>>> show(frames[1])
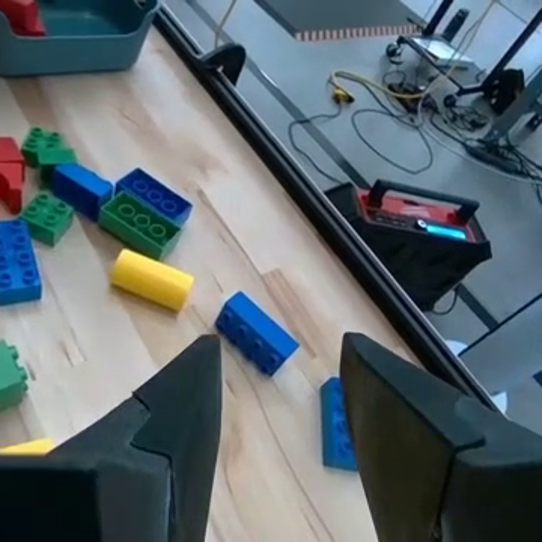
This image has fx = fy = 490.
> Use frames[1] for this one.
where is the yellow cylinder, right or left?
left
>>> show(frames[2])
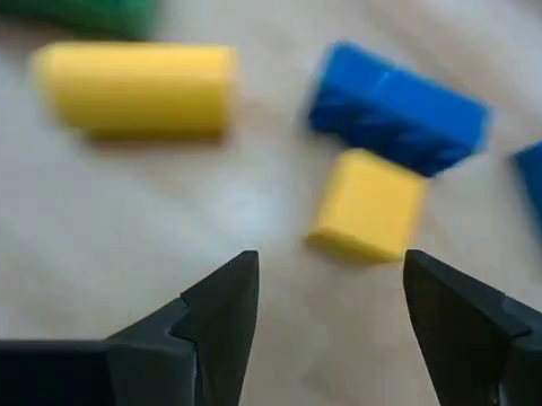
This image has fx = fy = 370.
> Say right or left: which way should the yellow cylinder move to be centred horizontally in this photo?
right
